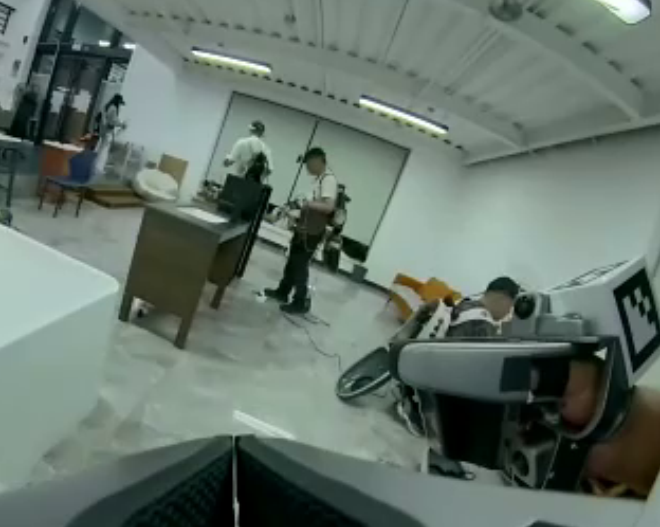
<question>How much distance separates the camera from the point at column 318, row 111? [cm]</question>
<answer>Approx. 487.8 cm.</answer>
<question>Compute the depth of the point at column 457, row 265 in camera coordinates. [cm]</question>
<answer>Approx. 465.7 cm.</answer>
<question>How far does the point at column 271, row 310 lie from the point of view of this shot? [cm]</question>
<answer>Approx. 287.3 cm.</answer>
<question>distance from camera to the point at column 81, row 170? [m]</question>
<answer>Approx. 2.923 m.</answer>
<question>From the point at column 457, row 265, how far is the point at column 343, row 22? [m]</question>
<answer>Approx. 3.381 m.</answer>
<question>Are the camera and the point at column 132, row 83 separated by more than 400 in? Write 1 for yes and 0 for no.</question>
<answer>0</answer>
